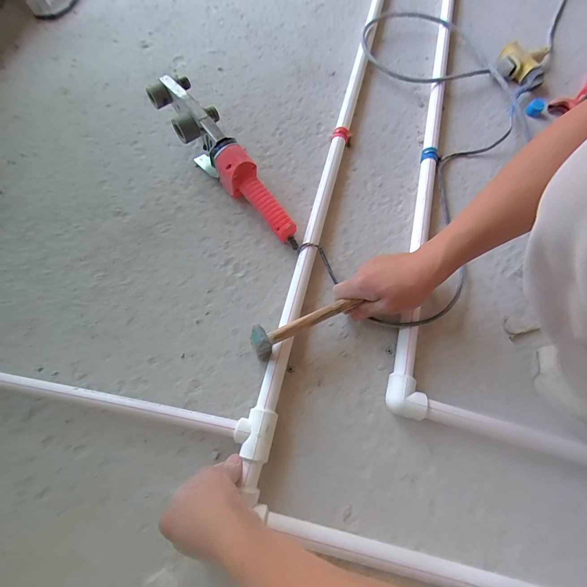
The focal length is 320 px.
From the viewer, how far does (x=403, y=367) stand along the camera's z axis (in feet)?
1.416

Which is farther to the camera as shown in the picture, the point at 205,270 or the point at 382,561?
the point at 205,270

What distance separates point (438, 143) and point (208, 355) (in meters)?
0.565

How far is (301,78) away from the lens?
2.168 ft

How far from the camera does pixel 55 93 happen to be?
0.660 metres

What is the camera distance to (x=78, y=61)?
685mm

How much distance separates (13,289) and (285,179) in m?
0.470

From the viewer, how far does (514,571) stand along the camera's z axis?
1.221 ft

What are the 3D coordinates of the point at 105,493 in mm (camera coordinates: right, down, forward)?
(-232, 247, 394)

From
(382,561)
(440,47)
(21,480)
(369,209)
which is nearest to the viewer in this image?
(382,561)

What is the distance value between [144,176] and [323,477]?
0.561 m

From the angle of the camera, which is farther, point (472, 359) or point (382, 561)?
point (472, 359)

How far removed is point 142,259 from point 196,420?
0.270m

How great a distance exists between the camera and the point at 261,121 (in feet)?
2.062

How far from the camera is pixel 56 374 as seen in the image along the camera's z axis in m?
0.444

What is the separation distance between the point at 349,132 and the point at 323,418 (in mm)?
506

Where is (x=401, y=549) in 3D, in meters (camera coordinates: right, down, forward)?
(0.123, 0.292, 0.363)

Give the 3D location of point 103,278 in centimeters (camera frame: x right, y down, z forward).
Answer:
(-29.7, -2.3, 49.9)

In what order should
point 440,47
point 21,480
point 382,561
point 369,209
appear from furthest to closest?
point 440,47 → point 369,209 → point 21,480 → point 382,561

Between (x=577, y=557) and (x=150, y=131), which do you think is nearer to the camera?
(x=577, y=557)

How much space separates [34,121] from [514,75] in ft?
3.246

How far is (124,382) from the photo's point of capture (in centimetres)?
44.1

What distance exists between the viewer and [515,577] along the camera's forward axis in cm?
36.9
